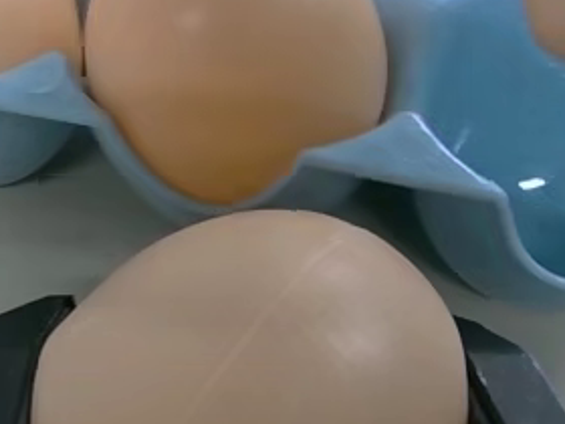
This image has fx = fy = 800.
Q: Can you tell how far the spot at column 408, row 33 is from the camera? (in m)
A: 0.109
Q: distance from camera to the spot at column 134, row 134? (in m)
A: 0.098
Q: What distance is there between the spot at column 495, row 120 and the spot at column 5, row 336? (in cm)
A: 7.4
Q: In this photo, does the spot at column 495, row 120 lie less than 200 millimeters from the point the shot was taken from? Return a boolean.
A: True
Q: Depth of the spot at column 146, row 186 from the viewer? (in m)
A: 0.105
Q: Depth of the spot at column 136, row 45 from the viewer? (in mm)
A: 94
